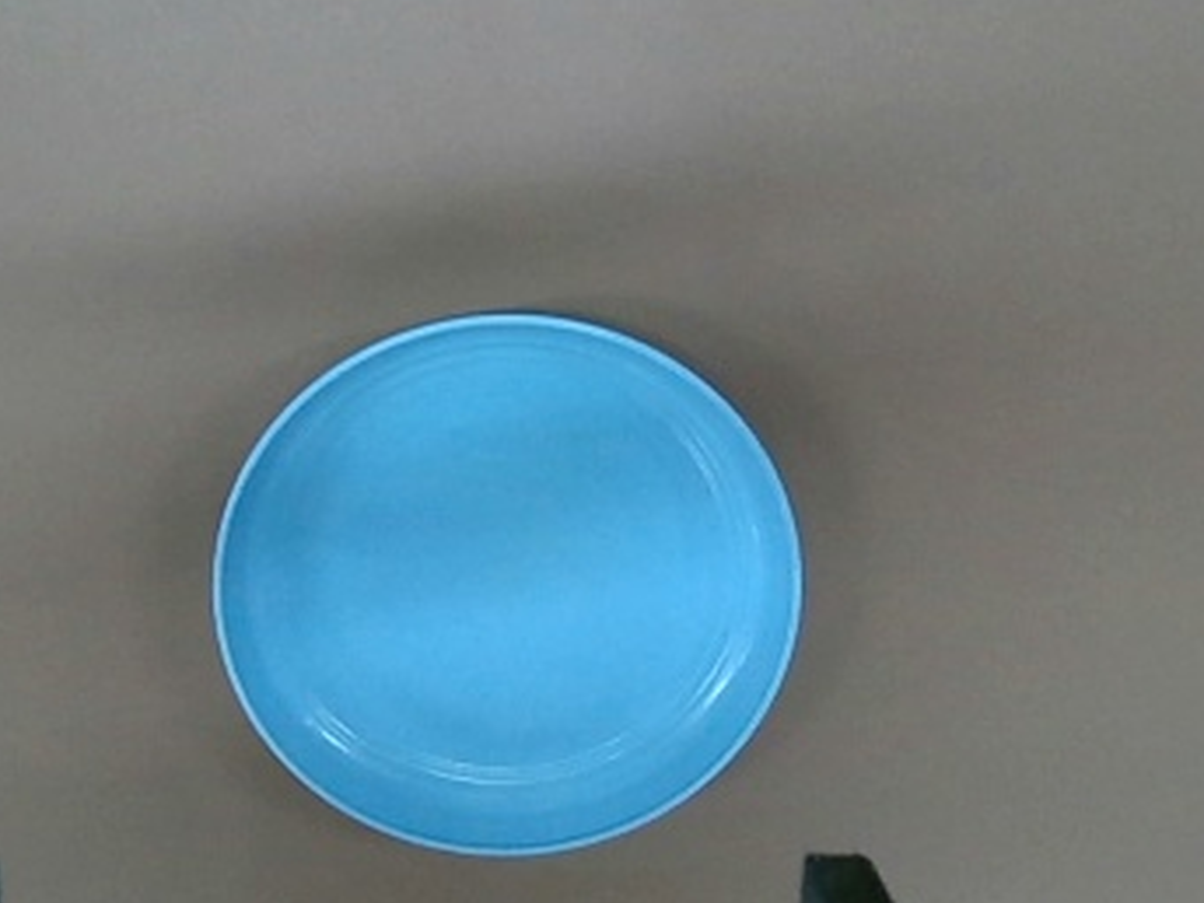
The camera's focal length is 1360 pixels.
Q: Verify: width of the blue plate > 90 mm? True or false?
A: true
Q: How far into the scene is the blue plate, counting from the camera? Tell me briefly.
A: I'd say 471 mm.
